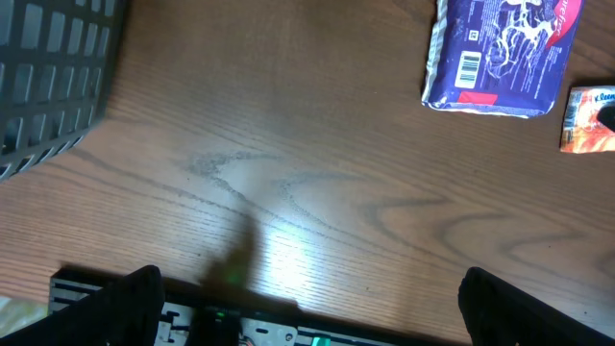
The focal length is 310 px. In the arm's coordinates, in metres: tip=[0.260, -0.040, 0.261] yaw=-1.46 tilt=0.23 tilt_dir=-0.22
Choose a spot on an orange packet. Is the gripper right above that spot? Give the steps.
Orange packet: at (588, 137)
Spot straight below the gripper: (290, 147)
Error right in the image ~ 0.351 m
Error up in the image ~ 0.011 m
Image right, in the arm's axes = (cos(yaw), sin(yaw)) = (cos(-1.46), sin(-1.46)) = (0.111, -0.994)
Image up, in the arm's axes = (-sin(yaw), cos(yaw)) = (0.994, 0.111)
Move = error right * image right + error up * image up = 0.351 * (0.111, -0.994) + 0.011 * (0.994, 0.111) = (0.050, -0.348) m
Goal = tip + move = (0.260, -0.040) + (0.050, -0.348) = (0.310, -0.388) m
Distance to move = sqrt(0.050**2 + (-0.348)**2) = 0.352 m
Lined up (within 0.02 m)? 0.352 >= 0.02, so no
